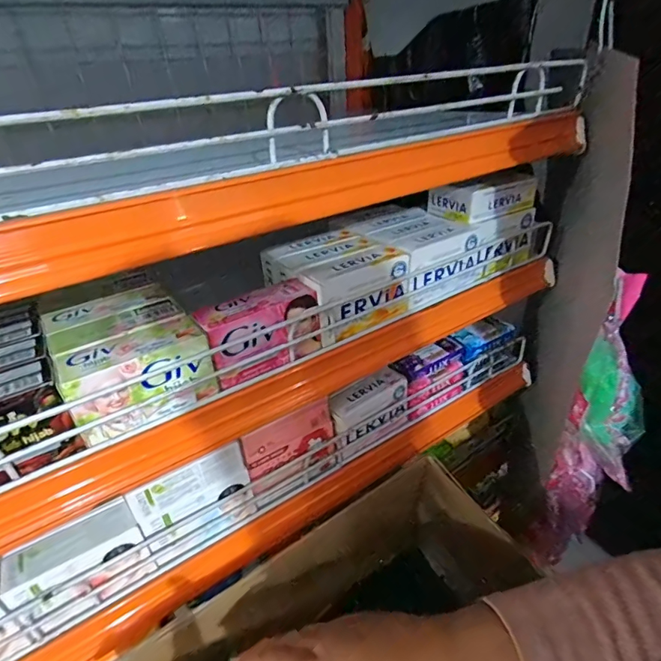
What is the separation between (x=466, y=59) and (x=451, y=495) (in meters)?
0.58

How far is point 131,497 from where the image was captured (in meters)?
0.33

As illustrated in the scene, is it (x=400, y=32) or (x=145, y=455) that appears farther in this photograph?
(x=400, y=32)

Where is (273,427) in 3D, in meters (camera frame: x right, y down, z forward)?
(-0.051, 0.087, 0.386)

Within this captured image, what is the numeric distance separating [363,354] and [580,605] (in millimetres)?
238

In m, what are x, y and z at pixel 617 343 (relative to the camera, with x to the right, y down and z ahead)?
(0.231, 0.011, 0.346)

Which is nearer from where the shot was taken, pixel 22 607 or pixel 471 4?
pixel 22 607

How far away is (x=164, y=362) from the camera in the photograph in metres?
0.29

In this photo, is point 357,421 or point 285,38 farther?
point 285,38

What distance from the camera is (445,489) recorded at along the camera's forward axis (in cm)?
43.8

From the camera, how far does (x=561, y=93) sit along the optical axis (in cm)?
40.6

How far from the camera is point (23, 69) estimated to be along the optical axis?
1.629 ft

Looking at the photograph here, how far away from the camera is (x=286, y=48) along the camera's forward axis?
0.61m

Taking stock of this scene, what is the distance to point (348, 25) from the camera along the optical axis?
61.7 centimetres

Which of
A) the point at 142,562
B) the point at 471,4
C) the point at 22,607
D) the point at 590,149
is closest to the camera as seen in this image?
the point at 22,607

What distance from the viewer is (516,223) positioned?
18.26 inches

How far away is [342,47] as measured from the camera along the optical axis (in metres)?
0.63

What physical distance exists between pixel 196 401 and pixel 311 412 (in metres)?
0.13

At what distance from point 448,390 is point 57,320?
0.40 meters

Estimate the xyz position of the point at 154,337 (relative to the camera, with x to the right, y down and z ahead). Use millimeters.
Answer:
(-120, 5, 294)

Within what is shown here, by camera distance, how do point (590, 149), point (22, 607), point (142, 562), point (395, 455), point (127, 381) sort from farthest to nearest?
point (395, 455)
point (590, 149)
point (142, 562)
point (22, 607)
point (127, 381)

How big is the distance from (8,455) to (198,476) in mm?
136

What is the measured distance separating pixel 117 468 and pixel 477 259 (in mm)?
371
